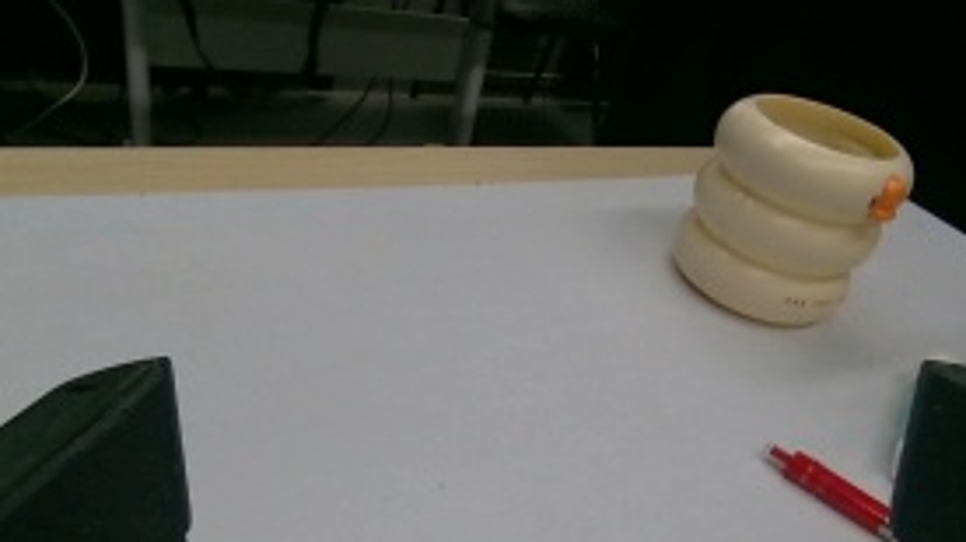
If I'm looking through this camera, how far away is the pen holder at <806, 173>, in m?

I'd say 0.367 meters.

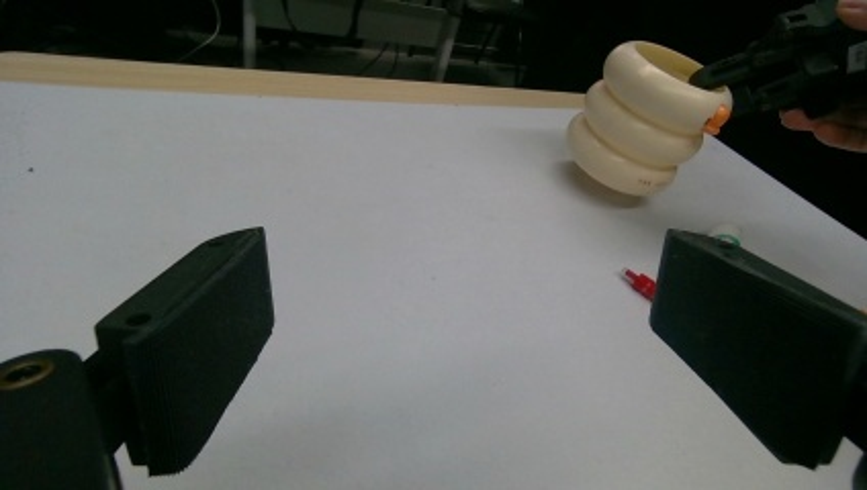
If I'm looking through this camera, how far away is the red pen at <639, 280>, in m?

I'd say 0.318 meters.

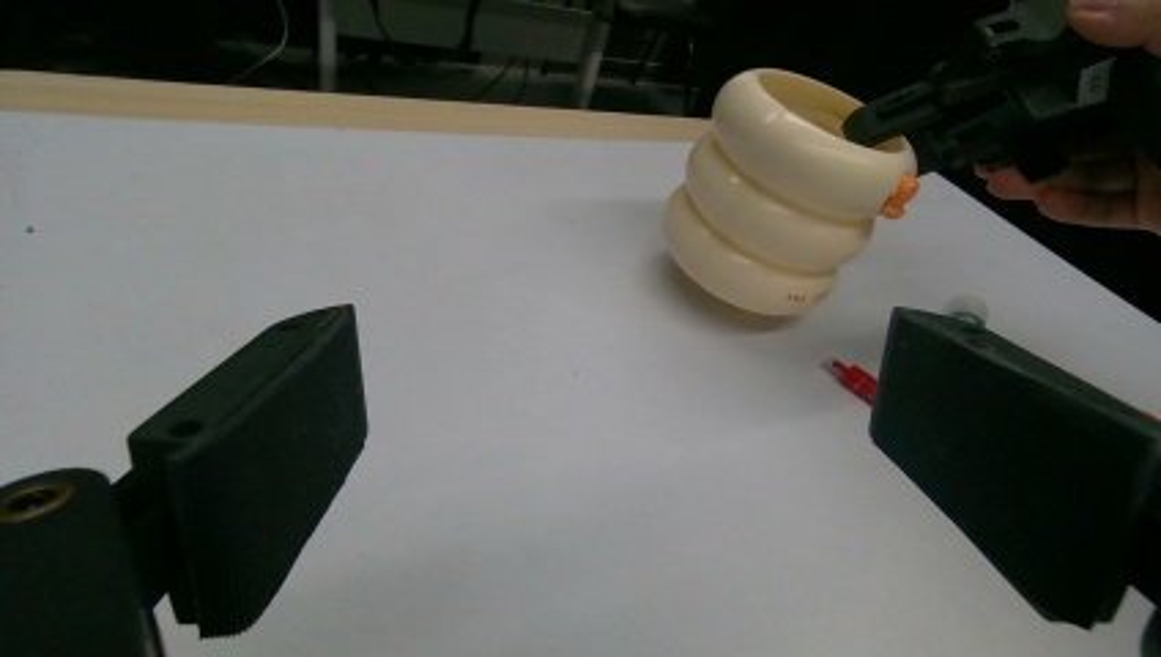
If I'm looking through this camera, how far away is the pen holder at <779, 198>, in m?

I'd say 0.281 meters.

